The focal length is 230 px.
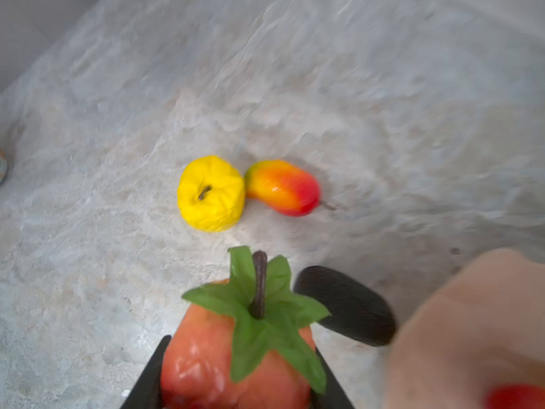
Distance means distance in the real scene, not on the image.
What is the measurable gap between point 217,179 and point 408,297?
8.41 inches

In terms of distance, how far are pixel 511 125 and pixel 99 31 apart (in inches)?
21.71

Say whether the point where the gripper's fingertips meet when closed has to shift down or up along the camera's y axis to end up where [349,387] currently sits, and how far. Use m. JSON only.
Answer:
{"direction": "down", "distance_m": 0.105}

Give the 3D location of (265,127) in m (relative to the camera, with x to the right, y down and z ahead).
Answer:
(-0.010, -0.087, 0.286)

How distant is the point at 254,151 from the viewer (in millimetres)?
279

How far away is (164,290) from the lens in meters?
0.238

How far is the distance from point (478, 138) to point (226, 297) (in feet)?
1.075

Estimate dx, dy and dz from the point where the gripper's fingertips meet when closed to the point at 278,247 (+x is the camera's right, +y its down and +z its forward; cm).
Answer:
(1.6, -1.0, 15.8)

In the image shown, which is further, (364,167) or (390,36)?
(390,36)

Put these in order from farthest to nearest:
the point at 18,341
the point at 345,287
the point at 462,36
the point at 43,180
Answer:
the point at 462,36, the point at 43,180, the point at 18,341, the point at 345,287

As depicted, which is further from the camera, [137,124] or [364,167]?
[137,124]

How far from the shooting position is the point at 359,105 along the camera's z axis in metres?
0.291

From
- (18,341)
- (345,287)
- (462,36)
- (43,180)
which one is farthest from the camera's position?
(462,36)

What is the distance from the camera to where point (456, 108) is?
0.942 feet

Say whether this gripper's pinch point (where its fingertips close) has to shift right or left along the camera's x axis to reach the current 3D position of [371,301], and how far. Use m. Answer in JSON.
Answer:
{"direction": "right", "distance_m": 0.095}

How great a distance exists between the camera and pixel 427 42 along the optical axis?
0.311 meters

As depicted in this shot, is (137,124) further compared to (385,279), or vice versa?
(137,124)

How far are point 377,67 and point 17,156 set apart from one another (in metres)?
0.489

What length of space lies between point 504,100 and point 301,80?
0.740 feet

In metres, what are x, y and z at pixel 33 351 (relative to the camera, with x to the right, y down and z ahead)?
(-0.264, 0.151, 0.222)

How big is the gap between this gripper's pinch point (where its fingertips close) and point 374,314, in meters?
0.149

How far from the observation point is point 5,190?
0.893ft

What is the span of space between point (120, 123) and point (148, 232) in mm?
150

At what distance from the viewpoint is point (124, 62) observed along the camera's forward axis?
0.319 meters

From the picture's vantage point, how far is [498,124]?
0.923ft

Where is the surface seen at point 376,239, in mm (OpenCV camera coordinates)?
(107, 35, 250)

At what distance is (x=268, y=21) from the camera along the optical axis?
1.078ft
